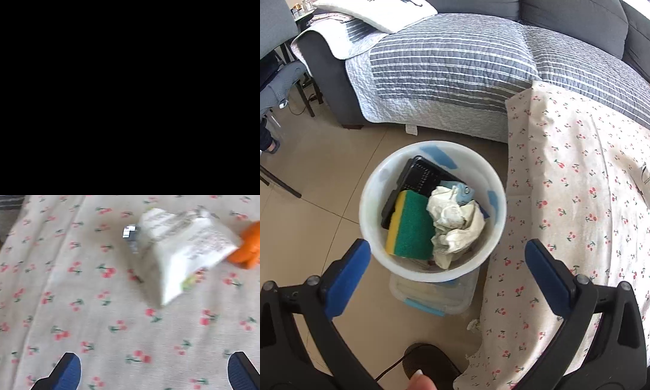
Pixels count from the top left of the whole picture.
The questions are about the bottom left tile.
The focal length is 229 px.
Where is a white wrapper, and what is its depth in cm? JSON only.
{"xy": [183, 246], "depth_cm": 18.7}
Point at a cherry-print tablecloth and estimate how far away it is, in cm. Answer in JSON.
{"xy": [153, 368], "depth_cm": 17.8}
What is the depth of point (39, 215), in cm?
28.1
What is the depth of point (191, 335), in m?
0.185
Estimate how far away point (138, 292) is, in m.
0.206
